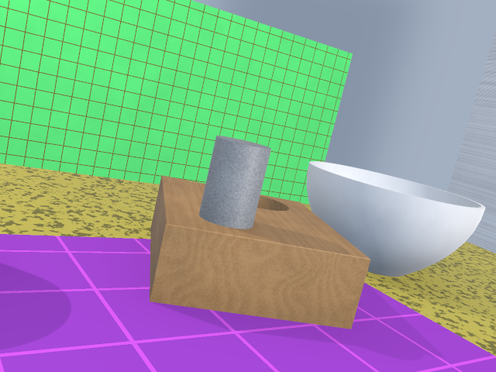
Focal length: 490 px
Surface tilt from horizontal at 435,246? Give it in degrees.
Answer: about 61°
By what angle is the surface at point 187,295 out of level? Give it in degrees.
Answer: about 90°
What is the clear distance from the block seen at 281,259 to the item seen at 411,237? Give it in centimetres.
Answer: about 1.1 centimetres
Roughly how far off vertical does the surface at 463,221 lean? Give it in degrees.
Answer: about 9°
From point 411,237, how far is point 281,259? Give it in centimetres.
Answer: about 13.8 centimetres
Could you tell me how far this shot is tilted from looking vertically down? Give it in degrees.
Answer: about 81°
